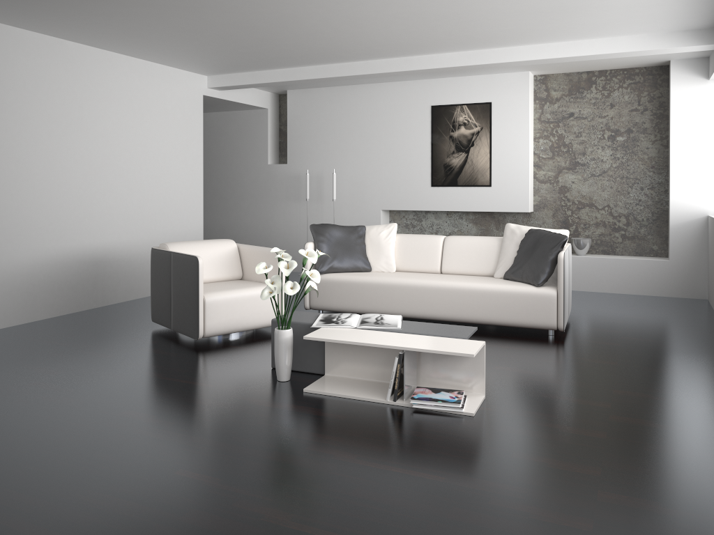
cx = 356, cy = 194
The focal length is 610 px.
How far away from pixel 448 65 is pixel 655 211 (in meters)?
2.88

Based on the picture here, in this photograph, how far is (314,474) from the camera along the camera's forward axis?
248cm

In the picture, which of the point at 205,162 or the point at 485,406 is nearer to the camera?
the point at 485,406

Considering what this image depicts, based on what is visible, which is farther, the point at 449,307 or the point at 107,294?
the point at 107,294

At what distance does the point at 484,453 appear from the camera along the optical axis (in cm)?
266

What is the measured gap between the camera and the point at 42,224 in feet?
17.6

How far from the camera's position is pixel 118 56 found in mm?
6134

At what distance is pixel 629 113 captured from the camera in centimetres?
689

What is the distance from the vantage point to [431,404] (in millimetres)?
3172

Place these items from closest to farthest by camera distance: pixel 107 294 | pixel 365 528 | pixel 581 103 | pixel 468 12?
pixel 365 528 < pixel 468 12 < pixel 107 294 < pixel 581 103

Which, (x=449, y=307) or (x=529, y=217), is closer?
(x=449, y=307)

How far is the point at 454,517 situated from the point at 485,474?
363mm

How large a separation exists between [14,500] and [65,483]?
0.60 feet

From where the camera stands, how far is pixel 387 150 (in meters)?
7.83

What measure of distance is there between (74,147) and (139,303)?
1.65 m

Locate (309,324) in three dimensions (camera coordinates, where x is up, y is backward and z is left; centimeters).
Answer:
(-81, -381, 30)

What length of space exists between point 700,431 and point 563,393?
710 millimetres

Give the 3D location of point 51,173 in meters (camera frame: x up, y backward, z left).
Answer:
(0.18, -5.45, 2.71)

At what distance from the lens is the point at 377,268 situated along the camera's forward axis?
5.70m

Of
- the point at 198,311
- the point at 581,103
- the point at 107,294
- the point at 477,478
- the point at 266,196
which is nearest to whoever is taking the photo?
the point at 477,478

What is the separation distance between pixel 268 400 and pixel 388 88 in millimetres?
5199

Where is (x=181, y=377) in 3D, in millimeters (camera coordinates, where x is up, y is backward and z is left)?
(-1118, -3740, 1068)

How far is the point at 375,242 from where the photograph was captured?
19.1ft
